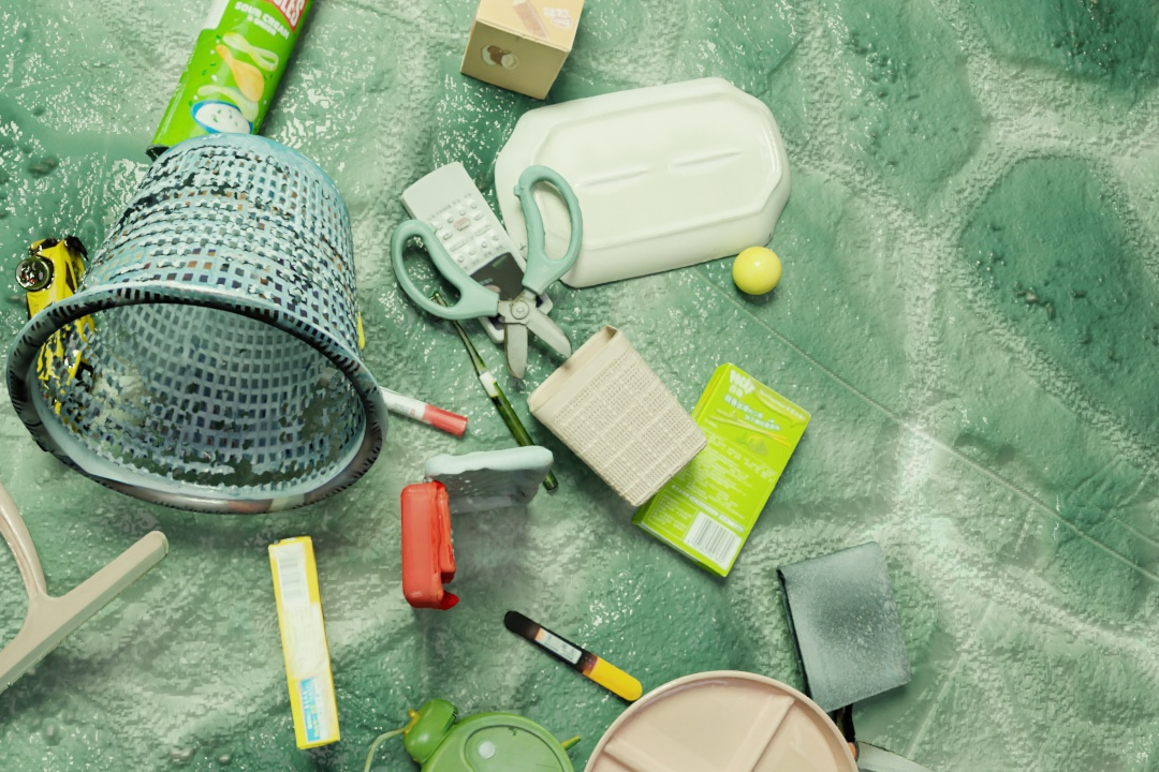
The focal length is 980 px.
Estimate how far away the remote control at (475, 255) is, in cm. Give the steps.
Edge pixels: (404, 190), (503, 342)
True size across the line of sight ≈ 14.7 cm
Size in the image = sqrt((503 - 404)^2 + (342 - 190)^2) = 181 px
Depth = focal length * true size / size in the image = 980 * 14.7 / 181 = 79.6 cm
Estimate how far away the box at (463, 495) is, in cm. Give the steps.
Edge pixels: (528, 445), (411, 606)
True size across the line of sight ≈ 13.7 cm
Size in the image = sqrt((528 - 411)^2 + (606 - 445)^2) = 199 px
Depth = focal length * true size / size in the image = 980 * 13.7 / 199 = 67.5 cm
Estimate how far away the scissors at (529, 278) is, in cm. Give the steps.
Edge pixels: (524, 170), (524, 376)
True size across the line of sight ≈ 16.3 cm
Size in the image = 376 - 170 = 206 px
Depth = focal length * true size / size in the image = 980 * 16.3 / 206 = 77.5 cm
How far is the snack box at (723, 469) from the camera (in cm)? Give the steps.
Edge pixels: (767, 386), (677, 551)
True size across the line of sight ≈ 15.5 cm
Size in the image = sqrt((767 - 677)^2 + (551 - 386)^2) = 188 px
Depth = focal length * true size / size in the image = 980 * 15.5 / 188 = 80.8 cm
